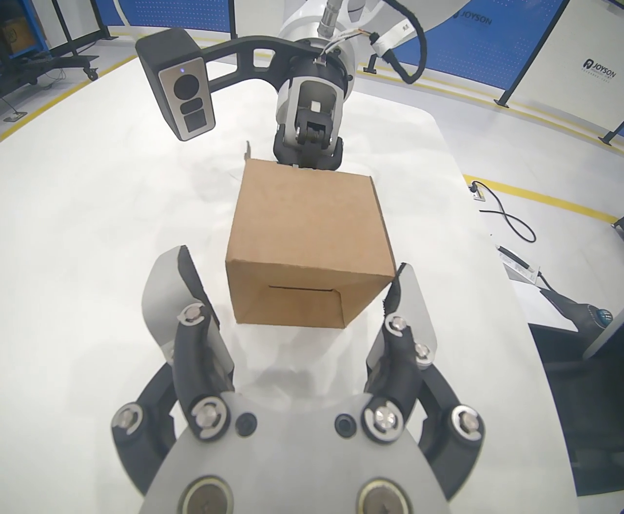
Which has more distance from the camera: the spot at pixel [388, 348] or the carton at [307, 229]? the carton at [307, 229]
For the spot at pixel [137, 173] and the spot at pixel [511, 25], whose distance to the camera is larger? the spot at pixel [511, 25]
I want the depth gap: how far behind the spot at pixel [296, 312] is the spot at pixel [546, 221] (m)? 1.143 m
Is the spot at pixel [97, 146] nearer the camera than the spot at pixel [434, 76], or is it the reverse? the spot at pixel [97, 146]
